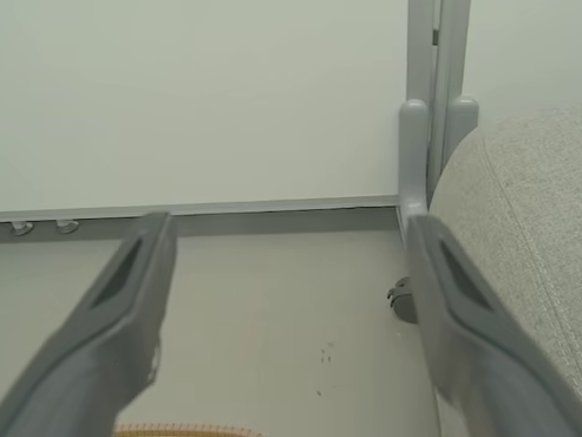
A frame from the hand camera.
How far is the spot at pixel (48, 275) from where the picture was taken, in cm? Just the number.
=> 93.0
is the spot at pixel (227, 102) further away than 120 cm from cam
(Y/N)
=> N.
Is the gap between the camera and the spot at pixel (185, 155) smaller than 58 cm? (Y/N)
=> N.
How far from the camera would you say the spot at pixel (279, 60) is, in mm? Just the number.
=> 782
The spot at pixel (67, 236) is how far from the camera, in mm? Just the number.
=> 1012
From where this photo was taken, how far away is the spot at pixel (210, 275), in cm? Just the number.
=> 89.7
